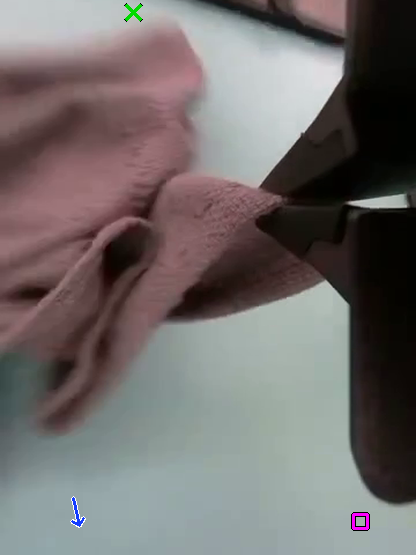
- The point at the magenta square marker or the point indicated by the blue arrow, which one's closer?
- Should be the point indicated by the blue arrow.
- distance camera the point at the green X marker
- That's 0.371 m.
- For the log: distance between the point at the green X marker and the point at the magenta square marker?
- Best guess: 0.466 m.
